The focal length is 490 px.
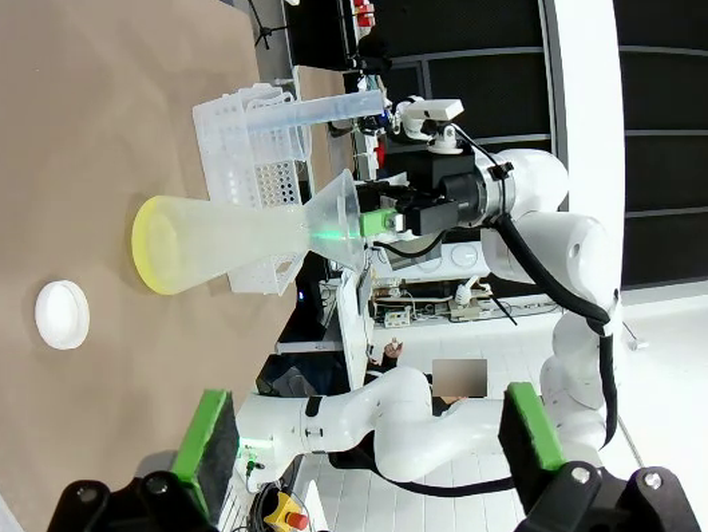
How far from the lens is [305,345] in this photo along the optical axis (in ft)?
7.192

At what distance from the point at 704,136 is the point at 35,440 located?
5.512 meters

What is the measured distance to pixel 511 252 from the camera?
542mm

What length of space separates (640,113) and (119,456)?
4.906 meters

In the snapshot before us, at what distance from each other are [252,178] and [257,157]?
0.098 meters

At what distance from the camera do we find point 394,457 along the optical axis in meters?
0.796

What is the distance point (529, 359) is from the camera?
424.7 centimetres

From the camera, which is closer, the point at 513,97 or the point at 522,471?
the point at 522,471

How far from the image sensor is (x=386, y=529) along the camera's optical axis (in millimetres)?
2788

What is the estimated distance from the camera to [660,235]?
4.455 metres

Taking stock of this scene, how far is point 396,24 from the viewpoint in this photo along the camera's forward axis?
4.049 metres

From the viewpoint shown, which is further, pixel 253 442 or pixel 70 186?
pixel 253 442

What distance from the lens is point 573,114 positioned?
3.946m

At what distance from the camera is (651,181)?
421.3cm

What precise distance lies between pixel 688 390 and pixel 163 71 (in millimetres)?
4355

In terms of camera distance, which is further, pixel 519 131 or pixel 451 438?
pixel 519 131

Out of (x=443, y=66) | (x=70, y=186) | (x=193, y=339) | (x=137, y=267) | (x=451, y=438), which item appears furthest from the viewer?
(x=443, y=66)

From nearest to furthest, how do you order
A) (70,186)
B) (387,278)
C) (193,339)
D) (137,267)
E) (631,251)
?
1. (70,186)
2. (137,267)
3. (193,339)
4. (387,278)
5. (631,251)

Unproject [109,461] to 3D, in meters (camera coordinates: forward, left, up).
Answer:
(0.360, 0.213, -0.169)

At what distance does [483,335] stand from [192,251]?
15.266 feet

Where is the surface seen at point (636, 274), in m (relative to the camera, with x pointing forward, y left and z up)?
(4.666, -3.077, -0.091)

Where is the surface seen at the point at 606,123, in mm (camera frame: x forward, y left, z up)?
(3942, -2343, 1321)

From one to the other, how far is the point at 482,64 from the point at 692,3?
233.7cm
